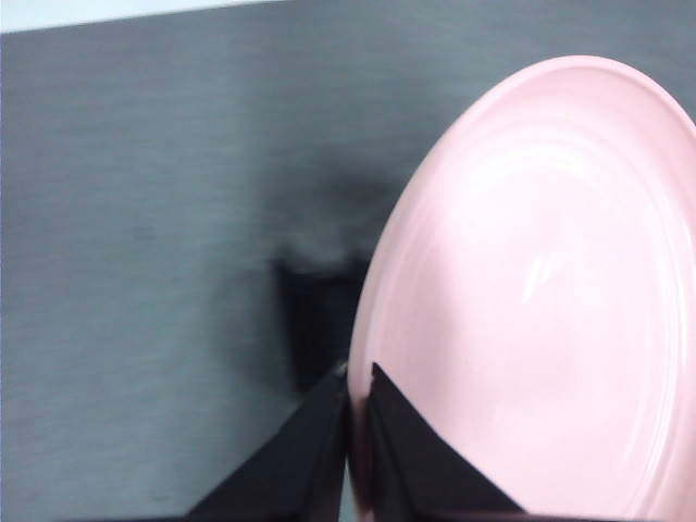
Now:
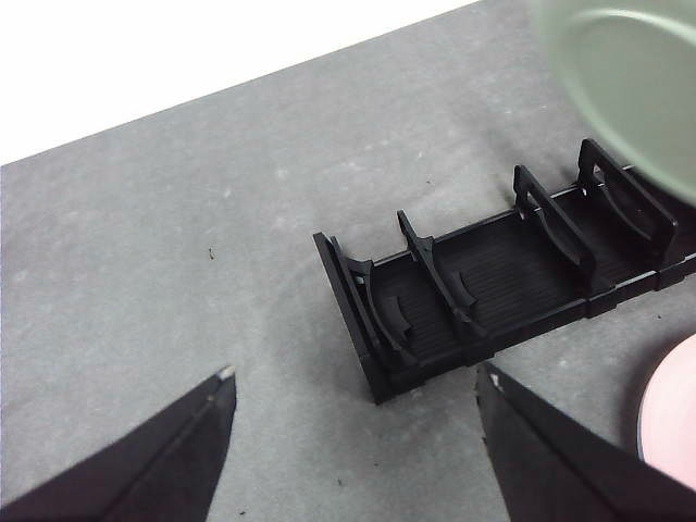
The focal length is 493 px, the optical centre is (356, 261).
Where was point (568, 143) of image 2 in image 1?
hidden
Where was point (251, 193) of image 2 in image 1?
[188, 167]
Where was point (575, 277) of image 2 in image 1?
hidden
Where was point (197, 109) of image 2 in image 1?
[128, 31]
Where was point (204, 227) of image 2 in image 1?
[135, 200]
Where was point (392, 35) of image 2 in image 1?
out of view
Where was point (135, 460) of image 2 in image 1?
on the gripper
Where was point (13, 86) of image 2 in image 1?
out of view
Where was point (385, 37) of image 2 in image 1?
out of view
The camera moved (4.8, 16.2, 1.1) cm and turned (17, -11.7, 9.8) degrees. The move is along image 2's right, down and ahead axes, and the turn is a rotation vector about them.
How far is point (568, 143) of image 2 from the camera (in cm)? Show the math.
Match in image 1: hidden, so can't triangulate
Depth by eye ≈ 51.1 cm
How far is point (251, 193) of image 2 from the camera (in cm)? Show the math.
Match in image 1: (188, 167)
Lens distortion: small
Without the rotation = (188, 167) rotated by (-17, 11.7, -9.8) degrees = (295, 335)
Disparity in y = 335 − 193 = 142 px
Pixels from centre = 335 − 261 = 74 px
Depth = (focal length × move down − pixels from centre × move ahead) / disparity = (493 × 16.2 − 74 × 1.1) / 142 = (7986.6 − 81.4) / 142 = 7905.2 / 142 = 55.7 cm
